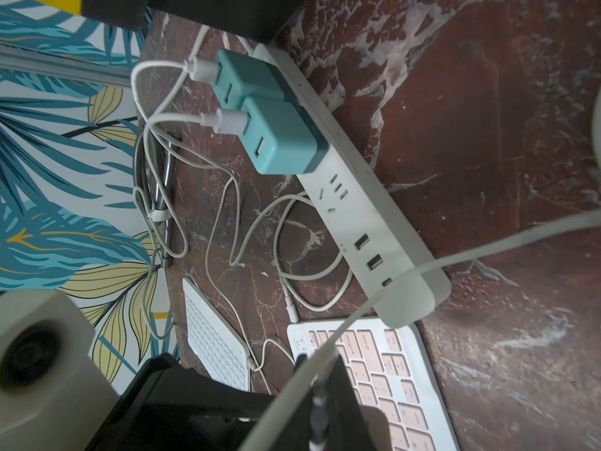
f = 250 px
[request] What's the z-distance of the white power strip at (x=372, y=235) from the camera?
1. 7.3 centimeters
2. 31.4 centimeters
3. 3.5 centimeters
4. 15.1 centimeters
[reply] 4
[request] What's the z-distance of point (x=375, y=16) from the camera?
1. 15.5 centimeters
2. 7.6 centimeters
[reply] 1
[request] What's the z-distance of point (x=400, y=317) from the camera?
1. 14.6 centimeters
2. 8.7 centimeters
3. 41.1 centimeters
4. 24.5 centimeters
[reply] 1
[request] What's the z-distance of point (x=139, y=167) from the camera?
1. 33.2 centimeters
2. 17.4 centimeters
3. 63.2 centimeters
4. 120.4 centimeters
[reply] 3
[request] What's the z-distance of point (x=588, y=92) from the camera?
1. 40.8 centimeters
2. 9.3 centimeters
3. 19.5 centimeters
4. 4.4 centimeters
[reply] 2
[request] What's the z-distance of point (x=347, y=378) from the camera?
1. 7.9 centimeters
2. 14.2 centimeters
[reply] 1
